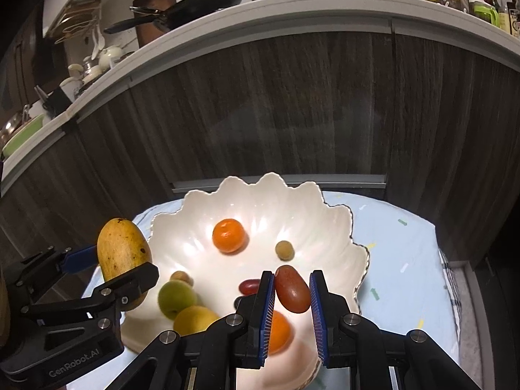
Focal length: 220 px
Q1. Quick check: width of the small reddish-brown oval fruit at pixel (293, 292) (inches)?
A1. 0.7

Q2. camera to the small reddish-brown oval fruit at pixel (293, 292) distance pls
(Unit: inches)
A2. 4.3

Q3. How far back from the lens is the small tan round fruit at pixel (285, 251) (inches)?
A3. 10.3

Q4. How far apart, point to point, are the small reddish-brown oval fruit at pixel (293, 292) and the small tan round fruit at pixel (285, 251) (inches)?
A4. 6.0

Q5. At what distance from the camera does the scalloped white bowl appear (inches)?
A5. 11.6

